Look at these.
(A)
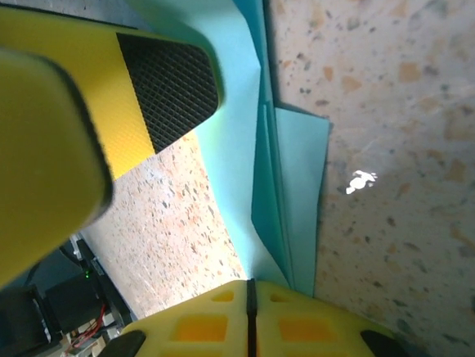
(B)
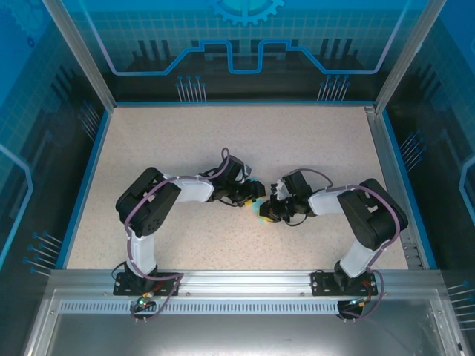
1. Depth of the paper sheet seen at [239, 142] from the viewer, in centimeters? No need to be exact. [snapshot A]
8
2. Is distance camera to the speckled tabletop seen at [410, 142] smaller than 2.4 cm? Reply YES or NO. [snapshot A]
NO.
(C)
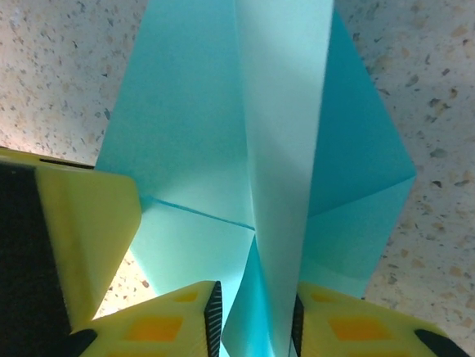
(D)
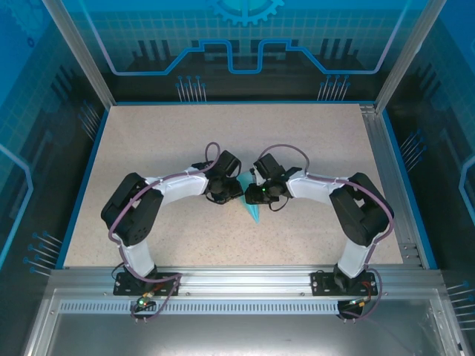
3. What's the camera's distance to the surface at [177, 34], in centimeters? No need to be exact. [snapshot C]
10
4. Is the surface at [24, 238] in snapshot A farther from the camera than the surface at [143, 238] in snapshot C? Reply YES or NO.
NO.
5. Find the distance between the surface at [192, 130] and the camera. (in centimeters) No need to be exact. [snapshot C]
10
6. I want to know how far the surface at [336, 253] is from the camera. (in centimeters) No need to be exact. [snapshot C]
10
